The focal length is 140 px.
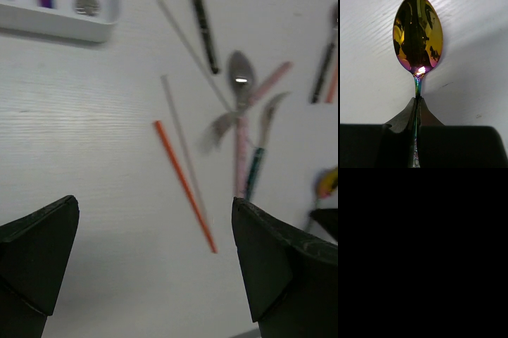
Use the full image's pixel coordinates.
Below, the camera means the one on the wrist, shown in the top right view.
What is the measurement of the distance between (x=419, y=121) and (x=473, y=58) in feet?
0.284

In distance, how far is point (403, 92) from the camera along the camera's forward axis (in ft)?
0.505

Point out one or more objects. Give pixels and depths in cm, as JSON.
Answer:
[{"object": "iridescent gold-bowled spoon", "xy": [417, 35], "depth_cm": 11.9}]

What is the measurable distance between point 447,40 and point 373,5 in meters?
0.077

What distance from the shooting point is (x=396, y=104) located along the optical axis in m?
0.160

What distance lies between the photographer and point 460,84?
14.4 cm

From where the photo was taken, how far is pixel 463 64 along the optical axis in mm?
137

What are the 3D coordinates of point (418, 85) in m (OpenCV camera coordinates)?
(-0.006, 0.001, 0.140)

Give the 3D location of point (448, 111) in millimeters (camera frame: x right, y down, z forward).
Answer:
(28, 31, 155)

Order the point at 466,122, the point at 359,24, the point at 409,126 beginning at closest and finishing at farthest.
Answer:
1. the point at 409,126
2. the point at 359,24
3. the point at 466,122

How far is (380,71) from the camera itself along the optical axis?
149mm

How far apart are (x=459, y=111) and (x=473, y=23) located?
90mm

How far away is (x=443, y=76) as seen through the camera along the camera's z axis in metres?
0.143

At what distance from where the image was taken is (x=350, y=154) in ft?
0.097

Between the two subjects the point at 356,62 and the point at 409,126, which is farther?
the point at 356,62

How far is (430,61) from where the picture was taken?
128mm

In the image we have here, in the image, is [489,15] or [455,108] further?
[455,108]

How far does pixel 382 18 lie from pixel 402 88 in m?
0.073
